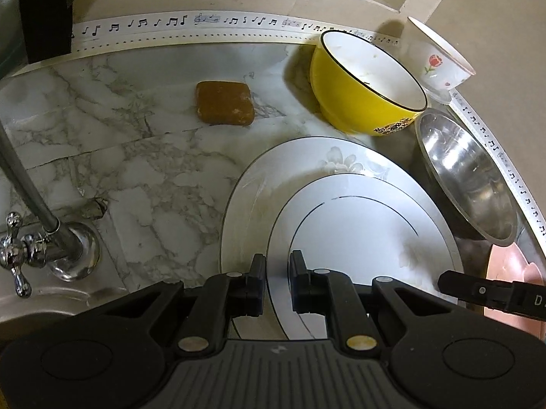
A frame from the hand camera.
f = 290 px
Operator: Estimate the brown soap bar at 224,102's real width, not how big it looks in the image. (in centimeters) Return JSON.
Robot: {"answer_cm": 5.1}
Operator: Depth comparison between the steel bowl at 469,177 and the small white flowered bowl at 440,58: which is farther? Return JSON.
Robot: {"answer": "steel bowl"}
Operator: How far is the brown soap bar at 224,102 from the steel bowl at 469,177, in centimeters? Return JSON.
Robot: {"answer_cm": 31.3}
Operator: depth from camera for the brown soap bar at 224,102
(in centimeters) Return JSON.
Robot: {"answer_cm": 23.8}
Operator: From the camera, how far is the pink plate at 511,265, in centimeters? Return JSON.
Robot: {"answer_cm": 27.3}
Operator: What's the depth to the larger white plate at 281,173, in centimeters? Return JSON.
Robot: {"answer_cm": 18.8}
